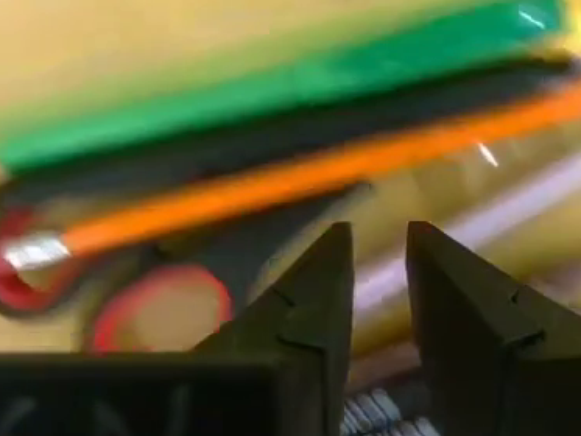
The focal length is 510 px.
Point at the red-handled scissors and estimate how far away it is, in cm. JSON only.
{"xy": [159, 305], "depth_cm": 13.1}
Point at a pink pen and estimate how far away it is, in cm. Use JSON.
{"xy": [547, 189], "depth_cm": 12.9}
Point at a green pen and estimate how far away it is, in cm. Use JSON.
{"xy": [299, 72], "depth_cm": 12.0}
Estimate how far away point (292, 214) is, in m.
0.127
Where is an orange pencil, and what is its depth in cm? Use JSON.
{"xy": [376, 156], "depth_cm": 11.9}
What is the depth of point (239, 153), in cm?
12.4
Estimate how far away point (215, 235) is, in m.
0.129
